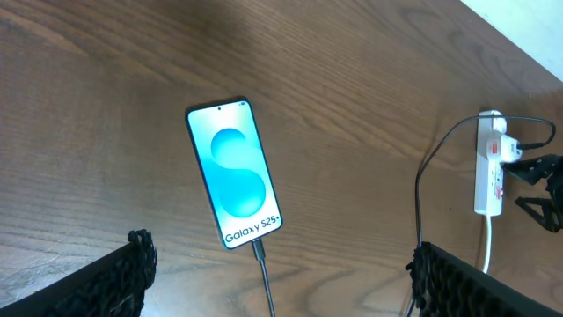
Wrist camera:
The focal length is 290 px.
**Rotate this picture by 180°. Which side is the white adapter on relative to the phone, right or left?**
left

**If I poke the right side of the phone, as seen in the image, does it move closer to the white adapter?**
no

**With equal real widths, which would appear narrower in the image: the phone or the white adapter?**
the white adapter

